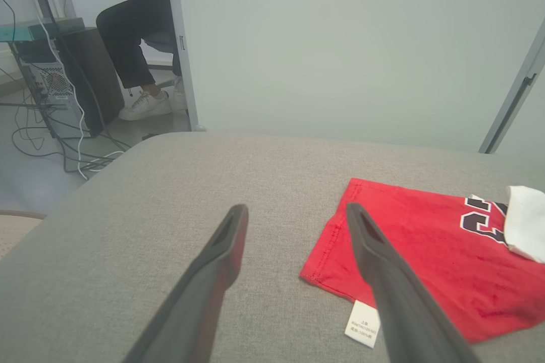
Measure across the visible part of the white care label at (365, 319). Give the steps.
True size ≈ 3.0 cm
Endpoints: (358, 340), (370, 306)
Size in the image = √((370 - 358)² + (340 - 306)²) = 36 px
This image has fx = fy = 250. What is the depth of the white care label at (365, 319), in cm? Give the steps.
Depth = focal length × true size / size in the image = 250 × 3.0 / 36 = 20.8 cm
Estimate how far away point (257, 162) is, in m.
0.405
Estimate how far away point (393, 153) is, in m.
0.477
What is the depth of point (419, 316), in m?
0.058
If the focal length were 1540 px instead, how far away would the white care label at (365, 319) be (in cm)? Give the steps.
Depth = focal length × true size / size in the image = 1540 × 3.0 / 36 = 128.3 cm
